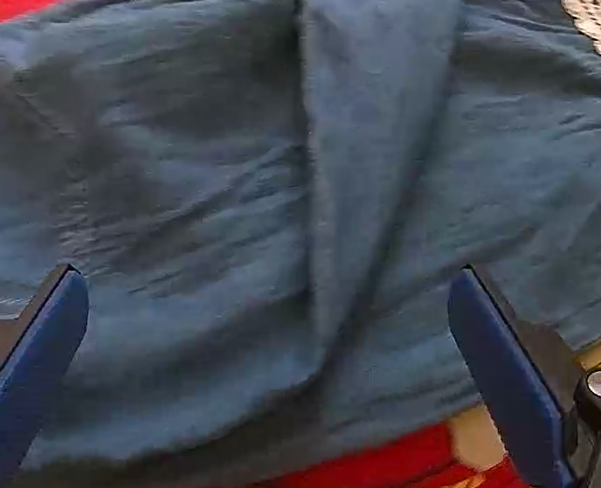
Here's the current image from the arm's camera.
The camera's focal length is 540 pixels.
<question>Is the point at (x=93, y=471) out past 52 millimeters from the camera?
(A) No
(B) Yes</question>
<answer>(B)</answer>
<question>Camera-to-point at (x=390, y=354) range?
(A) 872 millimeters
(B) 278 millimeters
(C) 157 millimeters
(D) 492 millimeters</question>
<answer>(C)</answer>
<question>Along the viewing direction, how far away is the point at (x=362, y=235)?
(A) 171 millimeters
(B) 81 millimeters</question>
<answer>(A)</answer>
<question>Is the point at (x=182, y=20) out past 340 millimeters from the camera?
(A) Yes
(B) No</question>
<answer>(B)</answer>
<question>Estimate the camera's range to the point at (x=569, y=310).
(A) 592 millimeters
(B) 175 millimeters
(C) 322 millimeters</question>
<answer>(B)</answer>
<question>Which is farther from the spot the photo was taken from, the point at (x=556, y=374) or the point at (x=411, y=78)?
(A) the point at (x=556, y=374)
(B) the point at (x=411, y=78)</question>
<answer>(B)</answer>
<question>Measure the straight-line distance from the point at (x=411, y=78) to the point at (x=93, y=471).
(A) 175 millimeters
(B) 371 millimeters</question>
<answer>(A)</answer>
